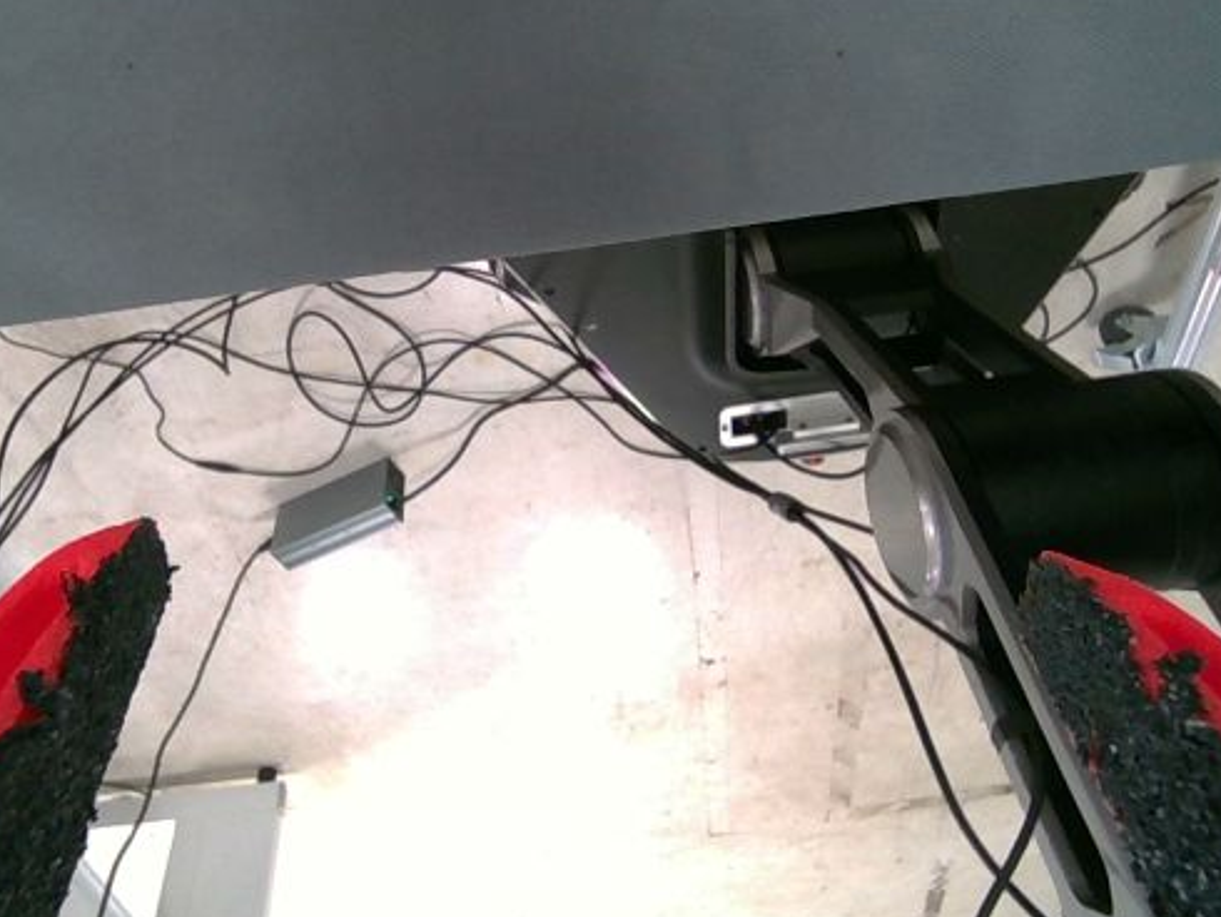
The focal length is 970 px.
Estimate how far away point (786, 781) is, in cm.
202.3
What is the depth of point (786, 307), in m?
0.838
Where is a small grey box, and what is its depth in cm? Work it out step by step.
Pixel: (350, 507)
Opposite edges: (272, 541), (403, 486)
Size in the image = √((403 - 272)² + (541 - 486)²) = 142 px
Actual size ≈ 21.2 cm
Distance from the camera = focal length × actual size / size in the image = 970 × 21.2 / 142 = 144.8 cm
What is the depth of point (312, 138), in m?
0.220
